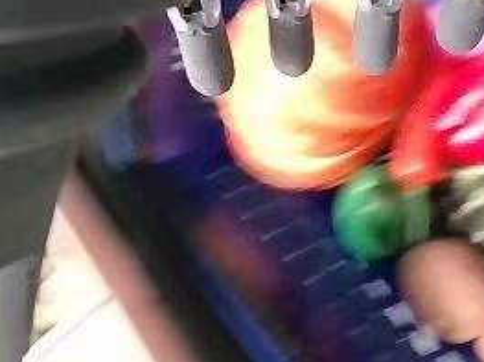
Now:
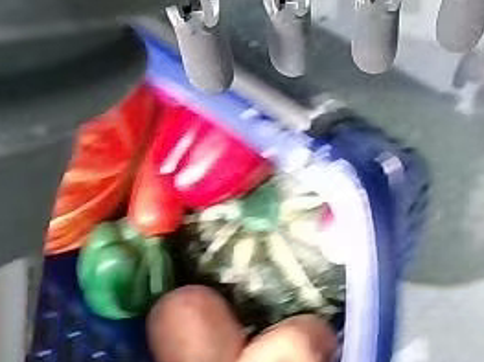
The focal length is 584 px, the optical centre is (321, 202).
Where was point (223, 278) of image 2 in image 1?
[474, 239]
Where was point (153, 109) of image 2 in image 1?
[433, 60]
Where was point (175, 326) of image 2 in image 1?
[425, 279]
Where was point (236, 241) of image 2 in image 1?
out of view
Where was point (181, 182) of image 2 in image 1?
[457, 138]
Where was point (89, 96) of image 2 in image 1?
on the gripper
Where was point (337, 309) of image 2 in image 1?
out of view
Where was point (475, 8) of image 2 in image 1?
on the gripper
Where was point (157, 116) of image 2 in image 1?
[435, 68]
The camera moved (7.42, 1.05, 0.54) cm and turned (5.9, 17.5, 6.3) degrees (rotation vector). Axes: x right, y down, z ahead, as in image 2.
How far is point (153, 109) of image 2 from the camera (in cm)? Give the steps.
Same point in image 1: (433, 60)
Lens distortion: small
Corrected for the turn = (433, 60) rotated by (-5.9, -17.5, -6.3) degrees = (240, 122)
Shift in x = 240 - 153 = 87 px
Pixels from centre = 240 - 321 = -81 px
Depth = (focal length × move right - pixels from centre × move ahead) / shift = (584 × 7.42 - (-81) × 0.54) / 87 = (4333.28 - (-43.74)) / 87 = 4377.02 / 87 = 50.3 cm
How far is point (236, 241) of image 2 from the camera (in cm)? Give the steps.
Same point in image 1: out of view, so can't triangulate
Depth ≈ 52.4 cm
